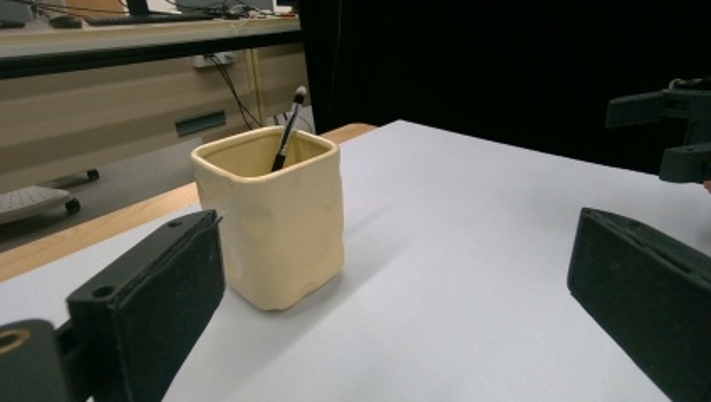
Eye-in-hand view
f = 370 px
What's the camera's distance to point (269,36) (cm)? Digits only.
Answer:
120.6
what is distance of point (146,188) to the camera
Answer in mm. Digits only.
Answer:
1791
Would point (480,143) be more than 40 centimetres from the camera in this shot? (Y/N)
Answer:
Y
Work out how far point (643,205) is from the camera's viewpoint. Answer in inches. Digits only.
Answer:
15.1
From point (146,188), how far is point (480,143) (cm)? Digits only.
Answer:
174.1
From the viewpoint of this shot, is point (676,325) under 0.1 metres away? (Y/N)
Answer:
Y
